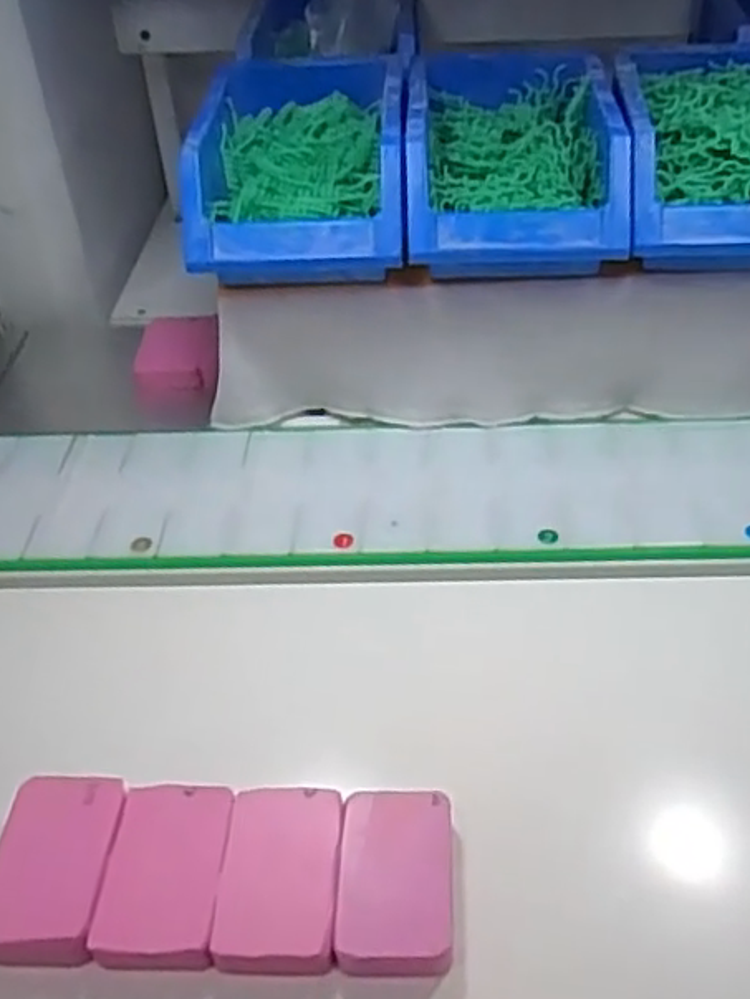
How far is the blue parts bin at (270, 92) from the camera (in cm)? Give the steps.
Opposite edges: (294, 59), (294, 284)
Actual span ≈ 13.9 cm
Apparent span = 284 - 59 = 225 px
Focal length ≈ 960 px
Distance = focal length * actual span / apparent span = 960 * 13.9 / 225 = 59.3 cm
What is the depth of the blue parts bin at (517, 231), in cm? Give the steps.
Opposite edges: (517, 52), (517, 277)
Actual span ≈ 13.9 cm
Apparent span = 277 - 52 = 225 px
Distance = focal length * actual span / apparent span = 960 * 13.9 / 225 = 59.3 cm
